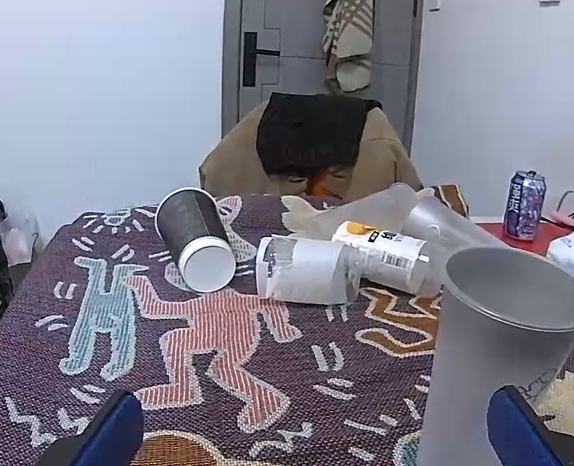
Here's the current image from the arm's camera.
Compare the depth of the point at x=483, y=315 and the point at x=309, y=27; which is closer to the camera? Answer: The point at x=483, y=315
How far back from the lens is the point at x=339, y=29? Answer: Approx. 1.63 m
How much farther into the scene does the point at x=172, y=177 lie than the point at x=284, y=191? Answer: Approx. 0.66 m
How far away from the viewer does the point at x=377, y=431 sit? Answer: Approx. 0.29 m
Can you estimate how far the point at x=309, y=27 is from the point at x=483, y=315? Answer: Approx. 1.81 m
The point at x=453, y=156 — depth? Answer: Approx. 1.69 m
